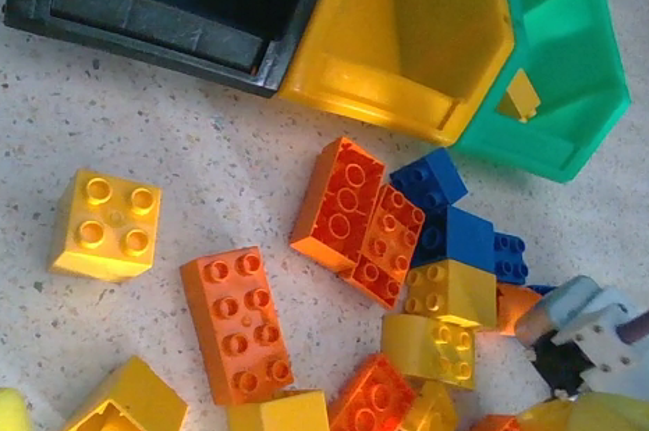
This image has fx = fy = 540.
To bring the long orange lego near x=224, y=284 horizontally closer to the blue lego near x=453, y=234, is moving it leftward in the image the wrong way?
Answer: yes
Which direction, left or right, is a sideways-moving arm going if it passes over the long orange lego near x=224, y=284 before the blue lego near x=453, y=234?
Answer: right
